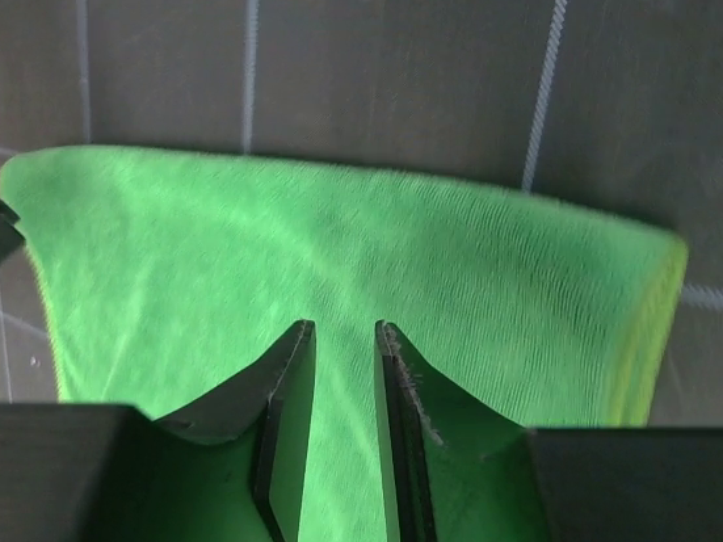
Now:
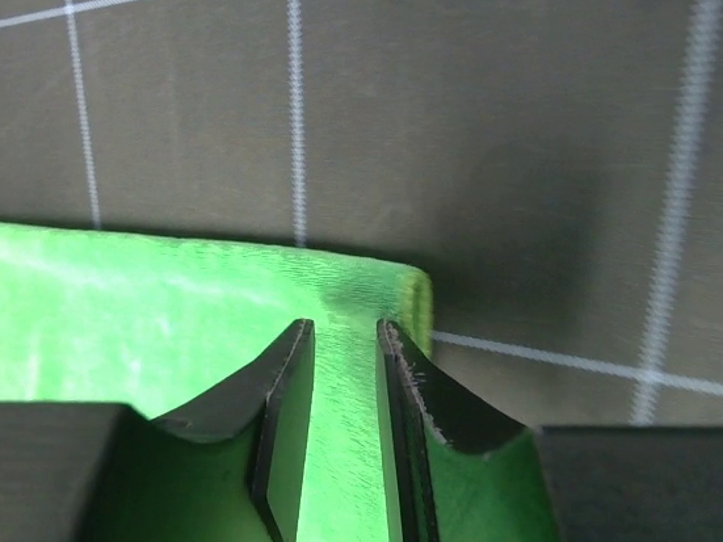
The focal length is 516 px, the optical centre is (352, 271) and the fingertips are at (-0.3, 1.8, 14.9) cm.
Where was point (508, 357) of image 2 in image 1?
out of view
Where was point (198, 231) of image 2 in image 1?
[385, 160]
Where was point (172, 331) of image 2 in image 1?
[329, 272]
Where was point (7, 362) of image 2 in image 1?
[102, 299]
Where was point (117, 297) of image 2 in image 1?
[264, 232]
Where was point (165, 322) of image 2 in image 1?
[323, 262]
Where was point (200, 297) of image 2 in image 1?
[375, 237]
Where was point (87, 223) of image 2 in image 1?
[234, 146]
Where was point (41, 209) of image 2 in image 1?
[175, 126]
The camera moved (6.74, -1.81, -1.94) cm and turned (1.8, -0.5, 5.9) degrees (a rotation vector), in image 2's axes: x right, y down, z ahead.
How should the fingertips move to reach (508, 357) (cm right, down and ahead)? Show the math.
Match in image 1: out of view, so can't triangulate
Estimated depth: about 14.4 cm
Right of the camera = (x - centre x) * depth / focal length = (508 - 352) * 14.4 / 516 = 4.4 cm
Down from the camera = (y - centre y) * depth / focal length = (357 - 271) * 14.4 / 516 = 2.4 cm
From the fingertips = (right, down, depth) - fingertips = (4.4, 2.4, 14.4) - (-0.3, 1.8, 14.9) = (4.7, 0.6, -0.5) cm
Would the fingertips close on that exact spot? maybe
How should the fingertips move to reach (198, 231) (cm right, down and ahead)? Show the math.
Match in image 1: (385, 160)
Lens distortion: small
Without the rotation = (385, 160) rotated by (-1.8, 0.5, -5.9) degrees = (379, 174)
Parallax in x = 379 - 198 = 181 px
Pixels from centre = 379 - 352 = 27 px
Depth = (focal length * move right - pixels from centre * move ahead) / parallax = (516 * 6.74 - 27 * (-1.94)) / 181 = (3477.84 - (-52.38)) / 181 = 3530.22 / 181 = 19.5 cm
Right of the camera = (x - centre x) * depth / focal length = (198 - 352) * 19.5 / 516 = -5.8 cm
Down from the camera = (y - centre y) * depth / focal length = (231 - 271) * 19.5 / 516 = -1.5 cm
From the fingertips = (right, down, depth) - fingertips = (-5.8, -1.5, 19.5) - (-0.3, 1.8, 14.9) = (-5.5, -3.3, 4.6) cm
Would the fingertips close on that exact spot? no
